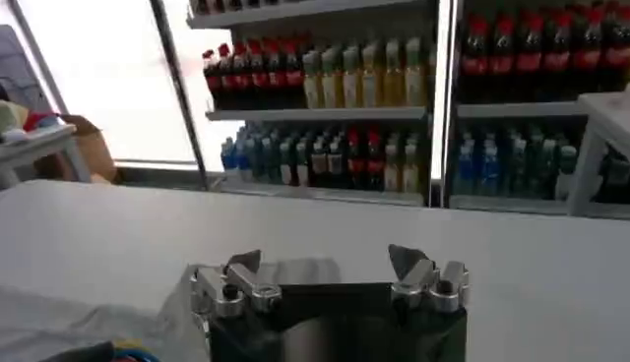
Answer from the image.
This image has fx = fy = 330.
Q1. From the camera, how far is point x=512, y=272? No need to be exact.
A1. 0.3 m

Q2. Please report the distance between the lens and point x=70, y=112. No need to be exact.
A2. 2.6 m

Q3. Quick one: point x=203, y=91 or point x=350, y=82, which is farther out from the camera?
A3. Point x=203, y=91

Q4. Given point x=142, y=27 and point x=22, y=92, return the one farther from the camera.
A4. Point x=22, y=92

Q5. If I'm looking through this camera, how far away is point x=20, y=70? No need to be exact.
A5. 2.4 m

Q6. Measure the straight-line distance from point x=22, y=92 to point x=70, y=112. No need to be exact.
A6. 0.3 m

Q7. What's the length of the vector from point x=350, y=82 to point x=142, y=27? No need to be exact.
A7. 1.7 m

